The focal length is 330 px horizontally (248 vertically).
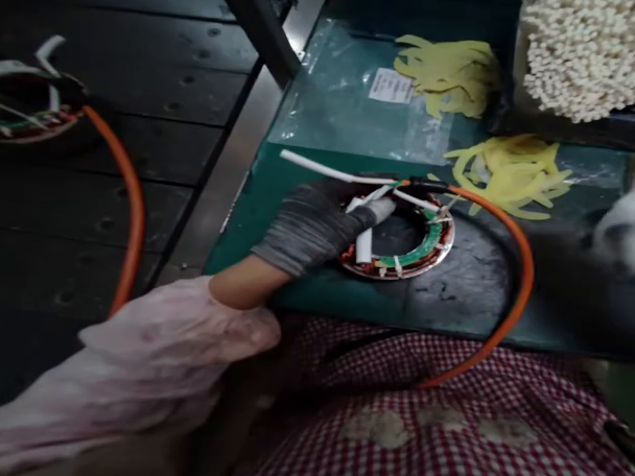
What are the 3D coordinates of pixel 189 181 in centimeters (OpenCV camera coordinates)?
(-13.6, -8.5, 41.2)

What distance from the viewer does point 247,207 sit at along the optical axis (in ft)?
1.248

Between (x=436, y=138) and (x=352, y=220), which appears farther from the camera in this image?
(x=436, y=138)

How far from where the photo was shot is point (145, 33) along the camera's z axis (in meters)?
0.489

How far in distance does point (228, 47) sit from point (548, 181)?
0.452 m

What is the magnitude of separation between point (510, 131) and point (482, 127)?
0.112 ft

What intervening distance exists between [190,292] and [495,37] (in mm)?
474

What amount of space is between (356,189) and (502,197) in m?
0.166

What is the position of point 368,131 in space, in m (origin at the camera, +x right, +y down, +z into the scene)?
(0.059, -0.162, 0.367)

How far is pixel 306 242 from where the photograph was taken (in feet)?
0.845

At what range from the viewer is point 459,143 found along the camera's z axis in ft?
1.118

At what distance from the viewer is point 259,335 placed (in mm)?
290

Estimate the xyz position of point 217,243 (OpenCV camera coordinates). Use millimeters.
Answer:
(-98, 6, 380)

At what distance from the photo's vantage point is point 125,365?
0.858 ft

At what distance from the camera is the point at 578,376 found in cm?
37.0

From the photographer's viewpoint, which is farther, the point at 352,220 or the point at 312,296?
the point at 312,296

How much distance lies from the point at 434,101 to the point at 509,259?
0.852ft

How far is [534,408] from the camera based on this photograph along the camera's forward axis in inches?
10.41

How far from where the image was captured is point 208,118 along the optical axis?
0.427 meters

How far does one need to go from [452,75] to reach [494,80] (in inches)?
2.04
